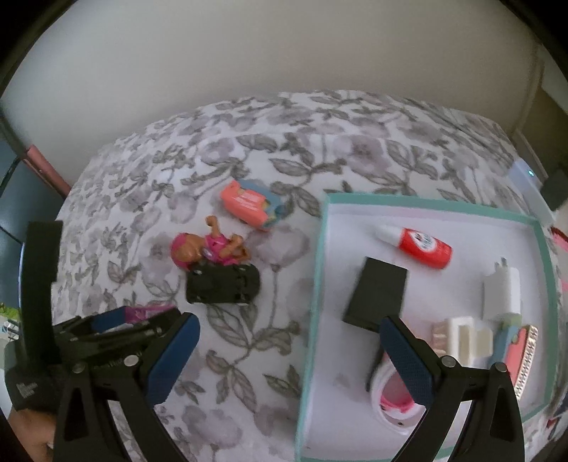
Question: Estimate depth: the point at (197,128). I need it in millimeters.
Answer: 360 millimeters.

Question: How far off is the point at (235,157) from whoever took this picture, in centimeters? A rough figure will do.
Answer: 29 centimeters.

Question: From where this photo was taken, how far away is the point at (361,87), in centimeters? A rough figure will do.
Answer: 34 centimeters.

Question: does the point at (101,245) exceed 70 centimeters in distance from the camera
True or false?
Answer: False.

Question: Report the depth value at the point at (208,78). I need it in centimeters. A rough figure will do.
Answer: 36 centimeters.

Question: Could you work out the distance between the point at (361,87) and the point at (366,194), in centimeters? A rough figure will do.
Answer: 33 centimeters.

